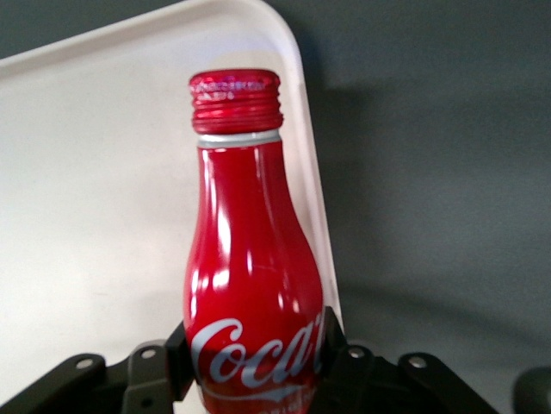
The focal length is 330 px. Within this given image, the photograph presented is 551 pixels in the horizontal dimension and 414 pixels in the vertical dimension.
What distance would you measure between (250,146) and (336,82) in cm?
7.8

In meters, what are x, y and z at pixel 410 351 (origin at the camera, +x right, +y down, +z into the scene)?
(0.068, 0.074, 0.170)

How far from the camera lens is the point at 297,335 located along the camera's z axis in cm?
10.4

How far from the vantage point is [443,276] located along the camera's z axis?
0.157 meters

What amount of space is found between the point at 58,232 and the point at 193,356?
0.479ft

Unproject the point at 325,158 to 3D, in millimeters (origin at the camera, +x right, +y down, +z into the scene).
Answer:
(22, -24, 160)

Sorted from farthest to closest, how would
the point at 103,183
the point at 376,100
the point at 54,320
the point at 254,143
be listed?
1. the point at 54,320
2. the point at 103,183
3. the point at 376,100
4. the point at 254,143

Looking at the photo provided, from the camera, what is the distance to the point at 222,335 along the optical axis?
10.1 cm

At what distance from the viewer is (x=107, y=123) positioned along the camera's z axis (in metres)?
0.180

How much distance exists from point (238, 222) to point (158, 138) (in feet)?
0.335

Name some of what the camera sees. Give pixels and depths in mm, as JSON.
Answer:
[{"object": "tray", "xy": [94, 215], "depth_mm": 194}, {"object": "bottle", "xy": [250, 267], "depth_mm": 98}]

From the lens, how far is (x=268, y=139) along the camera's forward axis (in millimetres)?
97

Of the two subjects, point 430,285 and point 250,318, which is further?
point 430,285

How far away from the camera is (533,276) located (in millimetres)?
148

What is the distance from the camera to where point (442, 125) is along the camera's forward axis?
14.5cm

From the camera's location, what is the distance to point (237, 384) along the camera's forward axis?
10.5 cm

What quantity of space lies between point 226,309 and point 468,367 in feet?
0.444

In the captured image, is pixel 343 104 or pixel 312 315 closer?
pixel 312 315
